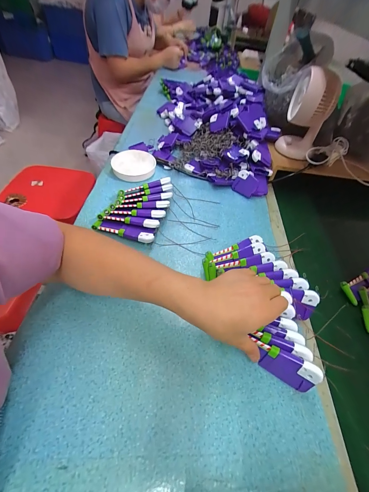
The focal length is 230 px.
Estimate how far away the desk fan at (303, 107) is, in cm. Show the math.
Edge pixels: (329, 68), (287, 157)
Actual size ≈ 23.4 cm
Size in pixels = √((329 - 287)² + (157 - 68)²) = 98 px
Distance = focal length × actual size / size in pixels = 230 × 23.4 / 98 = 54.9 cm
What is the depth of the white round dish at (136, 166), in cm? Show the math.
Edge pixels: (110, 164), (156, 164)
Actual size ≈ 11.5 cm
Size in pixels = 156 - 110 = 46 px
Distance = focal length × actual size / size in pixels = 230 × 11.5 / 46 = 57.5 cm
